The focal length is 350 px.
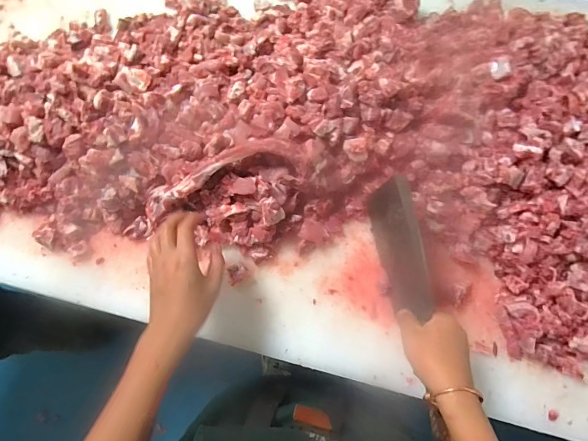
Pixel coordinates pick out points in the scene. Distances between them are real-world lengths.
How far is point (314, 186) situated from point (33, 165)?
0.444 m

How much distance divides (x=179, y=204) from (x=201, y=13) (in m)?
0.347

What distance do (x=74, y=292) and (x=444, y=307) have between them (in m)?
0.598

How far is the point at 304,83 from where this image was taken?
0.535 m

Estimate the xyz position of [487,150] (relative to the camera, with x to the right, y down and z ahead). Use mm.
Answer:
(295, -106, 548)

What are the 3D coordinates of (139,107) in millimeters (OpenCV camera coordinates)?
(-243, -178, 531)

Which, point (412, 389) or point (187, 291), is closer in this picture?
point (187, 291)

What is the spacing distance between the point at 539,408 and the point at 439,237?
0.281m

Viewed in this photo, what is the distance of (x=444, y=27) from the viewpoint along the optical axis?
62.0 cm

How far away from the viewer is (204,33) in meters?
0.593

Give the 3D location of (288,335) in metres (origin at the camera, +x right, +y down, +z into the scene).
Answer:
(-0.010, 0.181, 0.544)

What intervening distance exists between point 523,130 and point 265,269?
0.436 meters

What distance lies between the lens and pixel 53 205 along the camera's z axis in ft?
1.784

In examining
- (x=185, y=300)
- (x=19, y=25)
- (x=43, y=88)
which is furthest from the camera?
(x=19, y=25)

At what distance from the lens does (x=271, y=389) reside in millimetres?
539

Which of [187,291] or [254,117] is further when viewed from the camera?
[254,117]

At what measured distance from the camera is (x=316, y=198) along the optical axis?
1.823 feet

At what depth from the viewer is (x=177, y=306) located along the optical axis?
1.330ft

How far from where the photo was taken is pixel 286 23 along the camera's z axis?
0.622 m

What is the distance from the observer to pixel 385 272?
1.811 feet

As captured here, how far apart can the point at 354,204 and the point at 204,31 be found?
1.299ft

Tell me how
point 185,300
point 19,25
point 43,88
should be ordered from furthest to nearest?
point 19,25 → point 43,88 → point 185,300

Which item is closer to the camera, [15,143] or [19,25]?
[15,143]
